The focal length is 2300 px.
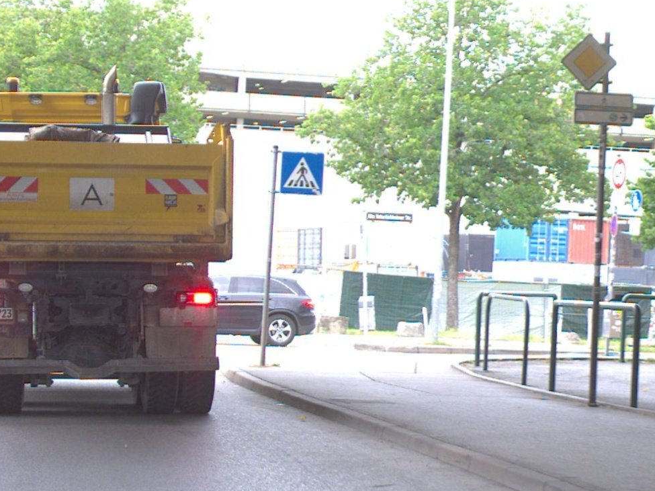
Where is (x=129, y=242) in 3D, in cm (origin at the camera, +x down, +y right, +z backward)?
(-3, -176, -2067)

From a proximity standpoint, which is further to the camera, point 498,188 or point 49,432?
point 498,188

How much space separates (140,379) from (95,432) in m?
1.96

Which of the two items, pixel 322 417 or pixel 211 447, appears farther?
pixel 322 417

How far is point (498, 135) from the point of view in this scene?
62123 mm

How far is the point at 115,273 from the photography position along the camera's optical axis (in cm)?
2119

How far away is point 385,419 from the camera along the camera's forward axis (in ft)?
66.7

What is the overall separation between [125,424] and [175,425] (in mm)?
450

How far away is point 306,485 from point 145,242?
557 centimetres

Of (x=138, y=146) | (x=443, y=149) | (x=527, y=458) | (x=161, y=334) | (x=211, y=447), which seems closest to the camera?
(x=527, y=458)

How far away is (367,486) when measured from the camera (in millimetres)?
15458

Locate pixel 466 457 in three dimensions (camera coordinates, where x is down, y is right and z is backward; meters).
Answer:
(1.56, 1.03, -16.95)

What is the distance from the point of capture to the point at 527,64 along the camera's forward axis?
63.8 metres

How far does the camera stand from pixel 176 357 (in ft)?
70.3

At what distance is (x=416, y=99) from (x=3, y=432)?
1796 inches

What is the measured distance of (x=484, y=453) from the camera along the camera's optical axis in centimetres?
1688

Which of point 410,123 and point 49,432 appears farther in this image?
point 410,123

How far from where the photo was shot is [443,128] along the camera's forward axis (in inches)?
2435

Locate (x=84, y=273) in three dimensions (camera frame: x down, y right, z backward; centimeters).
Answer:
(25, -222, -2114)

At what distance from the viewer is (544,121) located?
62418mm

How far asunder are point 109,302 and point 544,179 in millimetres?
44138

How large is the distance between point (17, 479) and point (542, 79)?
48616 millimetres

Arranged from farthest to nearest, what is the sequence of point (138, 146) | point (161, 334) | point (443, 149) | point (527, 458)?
point (443, 149) > point (138, 146) > point (161, 334) > point (527, 458)
